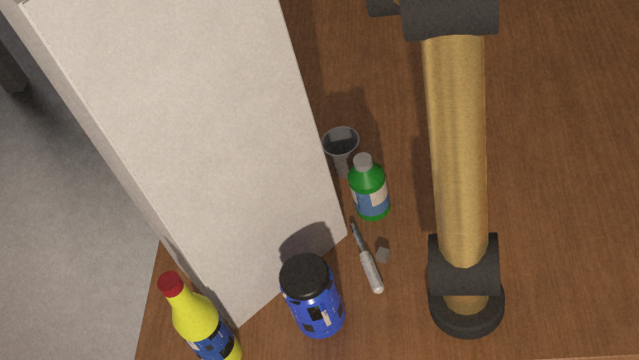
Question: Can you see whether the block near x=383, y=255 or the jar near x=312, y=295 is farther from the camera?
Answer: The block.

Question: What is the depth value of point x=485, y=303?
Answer: Roughly 95.8 cm.

Question: Along the viewing direction, how far away is point x=480, y=309?
Answer: Roughly 95.8 cm.

Question: Find the distance between the bottle near x=369, y=188 and the camera.
Answer: Roughly 106.3 cm.

